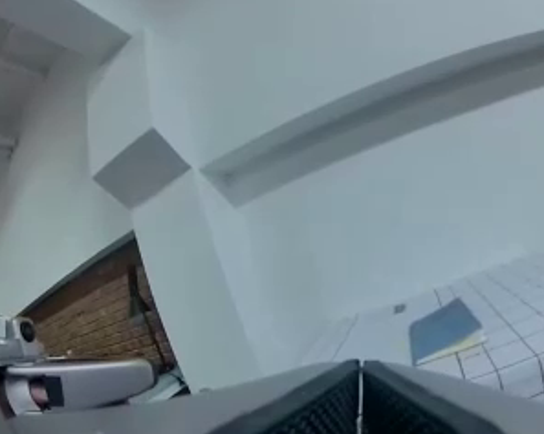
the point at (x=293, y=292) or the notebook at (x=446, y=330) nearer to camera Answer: It looks like the notebook at (x=446, y=330) is nearer.
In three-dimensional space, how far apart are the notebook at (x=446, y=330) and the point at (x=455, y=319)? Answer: Roughly 3.9 centimeters in a straight line.
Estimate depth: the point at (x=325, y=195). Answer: Roughly 101.6 centimeters.
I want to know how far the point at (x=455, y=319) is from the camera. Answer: Around 48.1 centimeters.
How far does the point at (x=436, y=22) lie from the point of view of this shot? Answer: 69.2 centimeters, roughly.
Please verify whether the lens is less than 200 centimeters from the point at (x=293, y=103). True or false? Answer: True.
